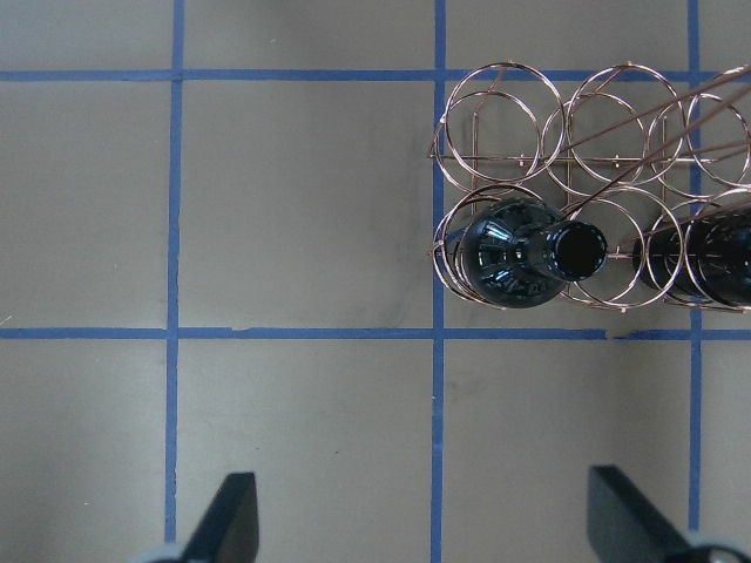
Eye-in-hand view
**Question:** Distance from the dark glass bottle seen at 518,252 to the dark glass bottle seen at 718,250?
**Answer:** about 6.1 in

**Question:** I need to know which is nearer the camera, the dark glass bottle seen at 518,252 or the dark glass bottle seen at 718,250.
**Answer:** the dark glass bottle seen at 518,252

